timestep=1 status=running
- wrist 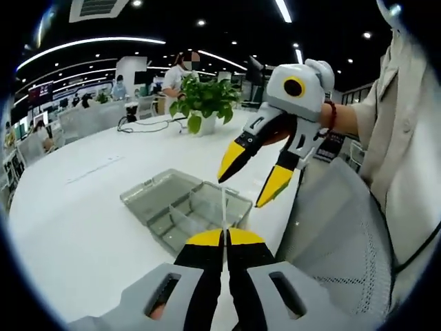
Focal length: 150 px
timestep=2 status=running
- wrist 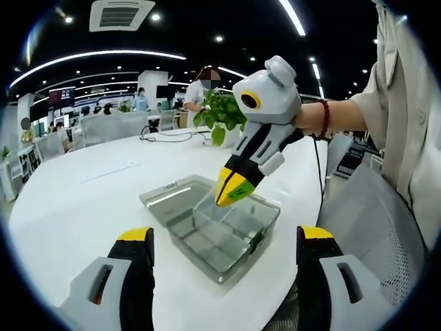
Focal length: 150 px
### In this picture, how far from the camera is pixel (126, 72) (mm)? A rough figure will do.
3555 millimetres

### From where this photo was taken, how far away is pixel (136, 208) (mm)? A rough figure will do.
272 millimetres

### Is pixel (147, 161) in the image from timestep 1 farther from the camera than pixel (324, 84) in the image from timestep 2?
No

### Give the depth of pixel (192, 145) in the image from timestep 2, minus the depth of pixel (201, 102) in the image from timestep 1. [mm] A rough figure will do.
130 millimetres

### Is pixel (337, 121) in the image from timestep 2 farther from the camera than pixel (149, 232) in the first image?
No

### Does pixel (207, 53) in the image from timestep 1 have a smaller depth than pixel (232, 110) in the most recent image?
No

